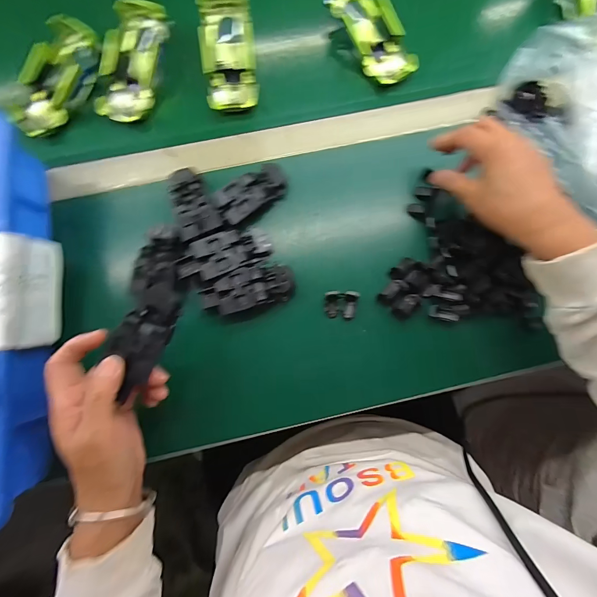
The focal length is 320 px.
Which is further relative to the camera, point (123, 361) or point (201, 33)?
point (201, 33)

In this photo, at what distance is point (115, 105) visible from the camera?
37.9 cm

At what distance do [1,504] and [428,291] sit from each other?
0.41 metres

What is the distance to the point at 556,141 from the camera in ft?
1.15

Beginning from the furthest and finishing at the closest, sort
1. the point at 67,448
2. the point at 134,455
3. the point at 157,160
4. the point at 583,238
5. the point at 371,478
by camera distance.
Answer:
the point at 157,160, the point at 371,478, the point at 134,455, the point at 67,448, the point at 583,238

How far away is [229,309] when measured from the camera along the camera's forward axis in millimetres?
336

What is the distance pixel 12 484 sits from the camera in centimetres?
27.6

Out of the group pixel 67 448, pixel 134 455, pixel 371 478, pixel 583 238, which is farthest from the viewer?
pixel 371 478

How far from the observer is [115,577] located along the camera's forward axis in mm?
271

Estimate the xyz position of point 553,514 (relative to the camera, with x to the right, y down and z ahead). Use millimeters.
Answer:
(498, 418, 624)

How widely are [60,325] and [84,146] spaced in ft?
0.77

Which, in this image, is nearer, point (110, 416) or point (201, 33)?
point (110, 416)

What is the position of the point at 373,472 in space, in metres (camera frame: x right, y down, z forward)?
(0.074, 0.167, 0.316)

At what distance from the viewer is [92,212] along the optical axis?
0.40 m

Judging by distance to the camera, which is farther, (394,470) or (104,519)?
(394,470)

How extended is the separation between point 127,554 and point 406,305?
0.33m

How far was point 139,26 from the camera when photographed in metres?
0.38

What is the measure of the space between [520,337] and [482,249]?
10.6cm

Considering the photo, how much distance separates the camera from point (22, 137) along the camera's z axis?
37.6 cm

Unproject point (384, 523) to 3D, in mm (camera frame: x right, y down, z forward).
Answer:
(66, 169, 249)

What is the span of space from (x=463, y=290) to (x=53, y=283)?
43.0cm

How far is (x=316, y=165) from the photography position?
0.39 meters

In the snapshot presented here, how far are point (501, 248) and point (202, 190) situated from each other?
0.33 metres
